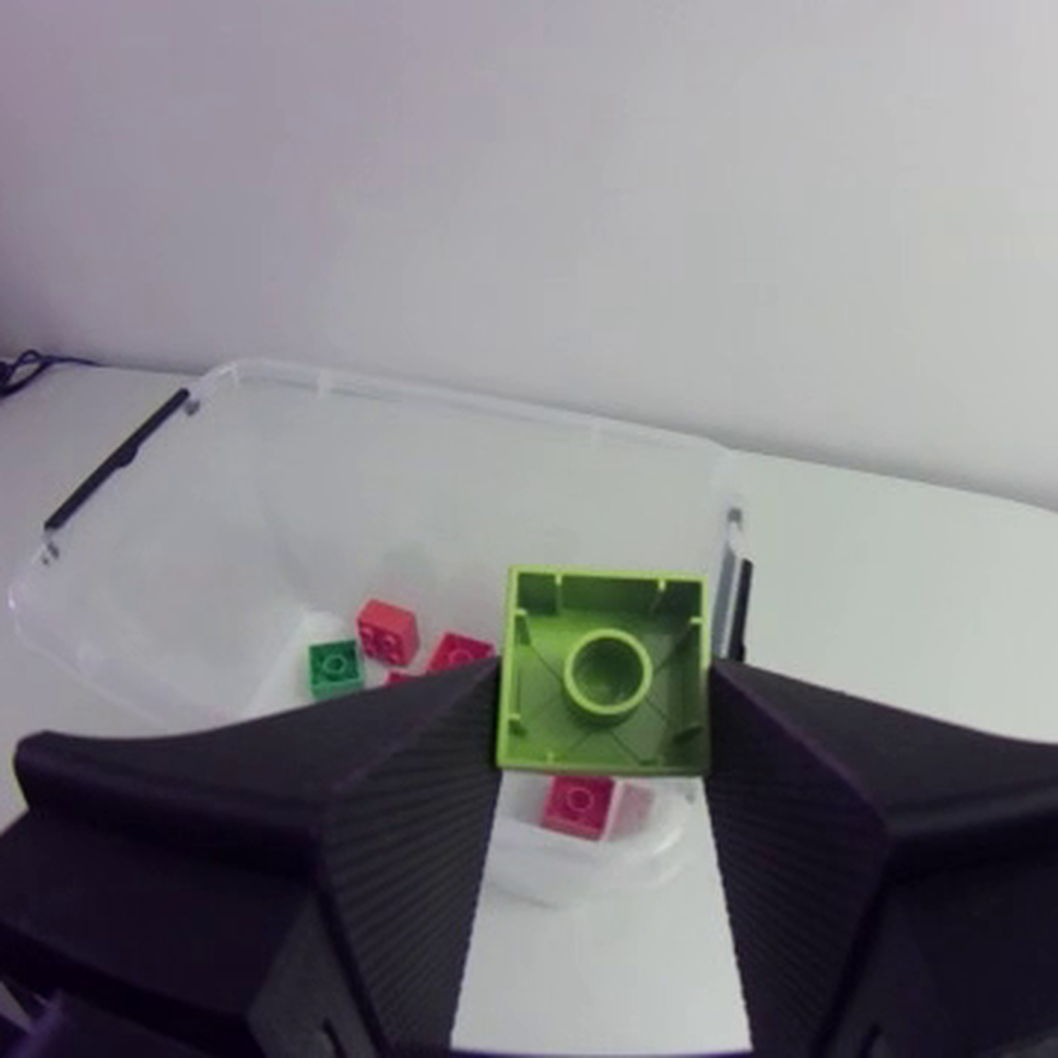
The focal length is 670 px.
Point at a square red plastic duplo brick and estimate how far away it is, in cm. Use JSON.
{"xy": [386, 621], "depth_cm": 37.5}
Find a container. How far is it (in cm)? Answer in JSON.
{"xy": [321, 489], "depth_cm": 34.7}
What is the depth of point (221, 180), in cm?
48.3
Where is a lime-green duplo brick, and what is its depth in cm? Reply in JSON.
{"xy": [609, 627], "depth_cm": 10.7}
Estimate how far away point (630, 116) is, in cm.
41.9
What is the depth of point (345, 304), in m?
0.558
